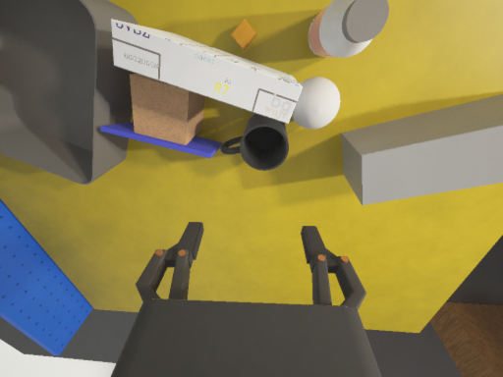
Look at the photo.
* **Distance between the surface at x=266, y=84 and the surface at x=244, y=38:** 4.6 inches
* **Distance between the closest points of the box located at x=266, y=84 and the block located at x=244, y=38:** 0.4 inches
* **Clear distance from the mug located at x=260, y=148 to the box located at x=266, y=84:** 0.8 inches
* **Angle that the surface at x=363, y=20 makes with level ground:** 0 deg
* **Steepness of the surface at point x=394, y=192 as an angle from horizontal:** 0 deg
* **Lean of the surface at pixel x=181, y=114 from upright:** 90 deg
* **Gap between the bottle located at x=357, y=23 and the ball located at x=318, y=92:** 0.9 inches
